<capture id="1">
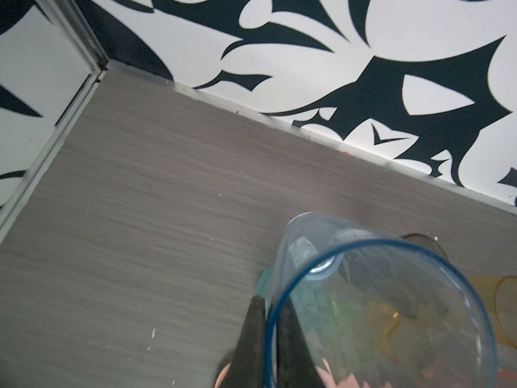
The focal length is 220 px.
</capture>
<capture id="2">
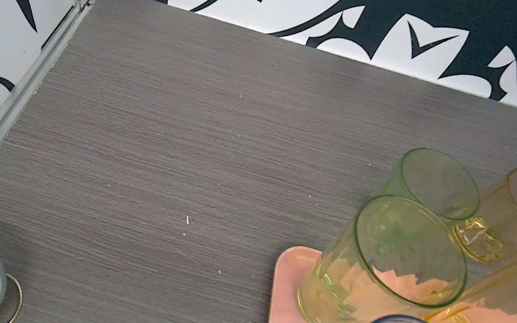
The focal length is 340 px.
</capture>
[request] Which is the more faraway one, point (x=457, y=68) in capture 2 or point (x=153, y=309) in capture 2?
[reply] That's point (x=457, y=68) in capture 2.
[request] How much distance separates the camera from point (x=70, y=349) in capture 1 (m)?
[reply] Maybe 0.314 m.
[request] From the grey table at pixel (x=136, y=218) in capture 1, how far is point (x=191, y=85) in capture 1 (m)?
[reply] About 0.275 m, straight-line.
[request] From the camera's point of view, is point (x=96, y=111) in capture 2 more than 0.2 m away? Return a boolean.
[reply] True
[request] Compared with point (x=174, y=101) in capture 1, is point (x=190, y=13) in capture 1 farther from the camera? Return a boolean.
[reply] False
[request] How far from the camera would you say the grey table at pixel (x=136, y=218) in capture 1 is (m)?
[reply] Its depth is about 0.365 m.
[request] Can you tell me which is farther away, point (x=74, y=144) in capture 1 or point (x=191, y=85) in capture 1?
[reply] Point (x=191, y=85) in capture 1, it's more distant.
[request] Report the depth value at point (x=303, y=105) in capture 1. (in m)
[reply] Depth: 0.415 m.
